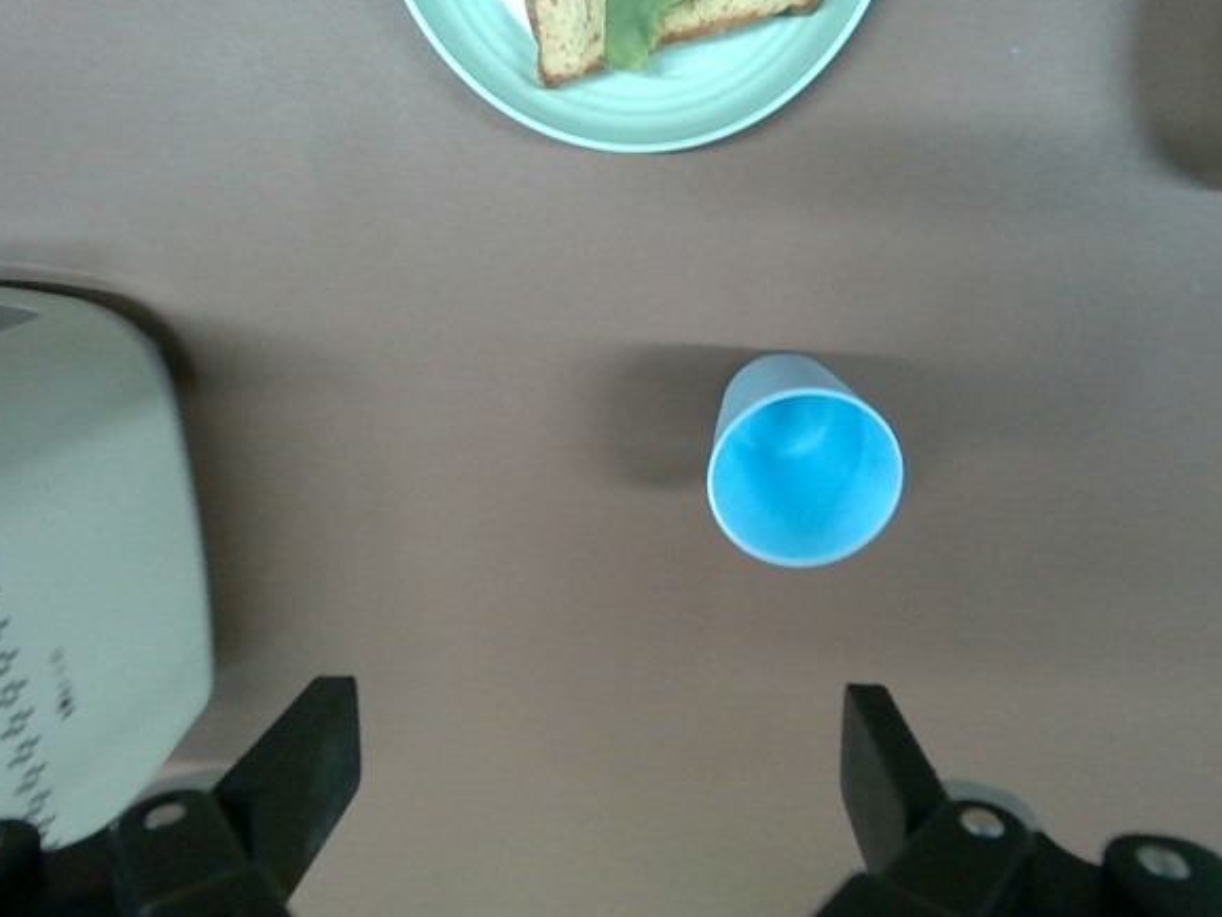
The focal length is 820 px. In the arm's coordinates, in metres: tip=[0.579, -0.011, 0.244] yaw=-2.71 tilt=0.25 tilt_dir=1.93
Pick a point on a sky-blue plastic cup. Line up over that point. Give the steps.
Sky-blue plastic cup: at (805, 462)
Spot straight below the gripper: (640, 378)
Offset right in the image ≈ 0.080 m
Offset up in the image ≈ -0.041 m
Image right, in the arm's axes = (cos(yaw), sin(yaw)) = (cos(-2.71), sin(-2.71)) = (-0.908, -0.418)
Image up, in the arm's axes = (-sin(yaw), cos(yaw)) = (0.418, -0.908)
Move = offset right * image right + offset up * image up = 0.080 * (-0.908, -0.418) + (-0.041) * (0.418, -0.908) = (-0.090, 0.004) m
Goal = tip + move = (0.579, -0.011) + (-0.090, 0.004) = (0.489, -0.007) m
Distance to move = sqrt((-0.090)^2 + 0.004^2) = 0.090 m
Lined up already (within 0.02 m)? 0.090 >= 0.02, so no
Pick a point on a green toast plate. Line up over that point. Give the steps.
Green toast plate: at (706, 90)
Spot straight below the gripper: (640, 378)
Offset right in the image ≈ 0.031 m
Offset up in the image ≈ 0.129 m
Image right, in the arm's axes = (cos(yaw), sin(yaw)) = (cos(-2.71), sin(-2.71)) = (-0.908, -0.418)
Image up, in the arm's axes = (-sin(yaw), cos(yaw)) = (0.418, -0.908)
Move = offset right * image right + offset up * image up = 0.031 * (-0.908, -0.418) + 0.129 * (0.418, -0.908) = (0.026, -0.130) m
Goal = tip + move = (0.579, -0.011) + (0.026, -0.130) = (0.605, -0.141) m
Distance to move = sqrt(0.026^2 + (-0.130)^2) = 0.133 m
Lined up already (within 0.02 m)? 0.133 >= 0.02, so no
